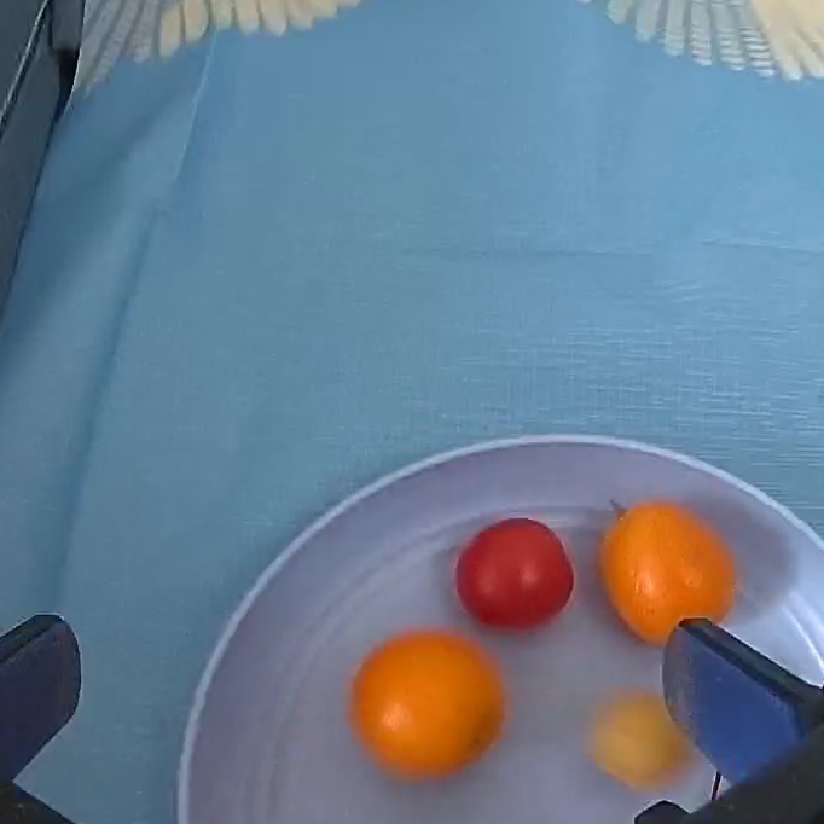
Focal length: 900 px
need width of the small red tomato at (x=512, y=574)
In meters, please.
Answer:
Around 0.032 m, I'd say.
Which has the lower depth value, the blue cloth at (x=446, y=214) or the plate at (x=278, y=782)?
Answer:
It looks like the plate is nearer.
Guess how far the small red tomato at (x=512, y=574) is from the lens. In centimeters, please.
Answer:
Roughly 23.1 cm from the viewpoint.
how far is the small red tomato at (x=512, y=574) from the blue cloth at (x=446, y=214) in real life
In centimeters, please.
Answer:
About 14.9 cm.
